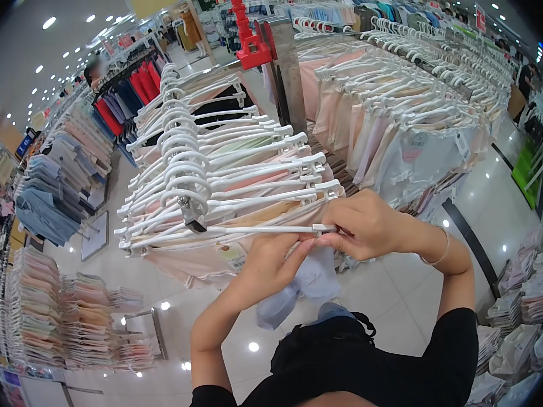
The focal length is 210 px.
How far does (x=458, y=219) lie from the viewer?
113.6 cm

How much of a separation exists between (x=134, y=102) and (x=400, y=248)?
4.391ft

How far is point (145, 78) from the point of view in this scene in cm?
86.9

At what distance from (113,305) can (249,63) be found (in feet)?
4.53

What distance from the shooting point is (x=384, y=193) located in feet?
1.24

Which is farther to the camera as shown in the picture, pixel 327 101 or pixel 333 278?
pixel 327 101

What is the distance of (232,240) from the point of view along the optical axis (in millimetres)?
255

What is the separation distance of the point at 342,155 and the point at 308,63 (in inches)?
10.17

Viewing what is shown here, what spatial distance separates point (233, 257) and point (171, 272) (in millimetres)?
128

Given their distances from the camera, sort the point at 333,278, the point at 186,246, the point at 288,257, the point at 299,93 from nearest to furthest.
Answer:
the point at 288,257, the point at 186,246, the point at 333,278, the point at 299,93

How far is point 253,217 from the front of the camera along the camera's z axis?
0.897 ft

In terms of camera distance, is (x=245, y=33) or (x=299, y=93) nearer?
(x=245, y=33)

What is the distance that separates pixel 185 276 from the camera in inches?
12.98

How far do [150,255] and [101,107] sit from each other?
3.806 ft

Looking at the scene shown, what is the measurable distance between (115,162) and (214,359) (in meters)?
2.78

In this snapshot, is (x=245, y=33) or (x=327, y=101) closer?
(x=245, y=33)

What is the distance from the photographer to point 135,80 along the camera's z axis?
0.83 metres

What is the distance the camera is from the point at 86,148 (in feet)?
4.89

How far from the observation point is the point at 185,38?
3.51 metres

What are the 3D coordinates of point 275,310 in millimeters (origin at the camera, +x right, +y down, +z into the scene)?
(8, 178, 317)

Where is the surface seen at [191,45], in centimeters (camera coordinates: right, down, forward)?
(-179.0, -366.2, 352.2)

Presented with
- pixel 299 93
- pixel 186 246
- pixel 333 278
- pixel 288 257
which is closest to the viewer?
pixel 288 257

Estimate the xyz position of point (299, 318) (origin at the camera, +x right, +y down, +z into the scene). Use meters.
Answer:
(0.176, 0.683, 1.110)
